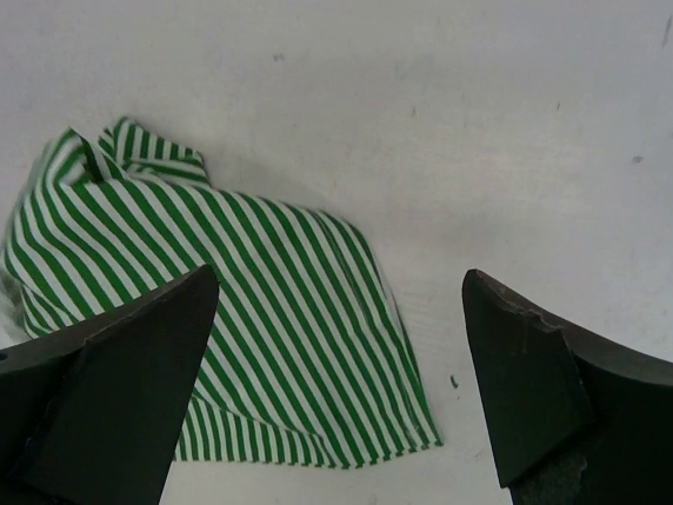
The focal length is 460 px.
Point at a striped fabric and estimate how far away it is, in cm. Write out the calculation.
Pixel: (308, 381)
Opposite edges: (9, 221), (431, 419)
Apparent size = √((431 - 9)² + (419 - 221)²) = 466 px
True size ≈ 28.7 cm
Depth = focal length · true size / apparent size = 460 · 28.7 / 466 = 28.3 cm
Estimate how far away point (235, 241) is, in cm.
29.2
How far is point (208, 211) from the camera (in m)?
0.29
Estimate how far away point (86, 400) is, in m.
0.08
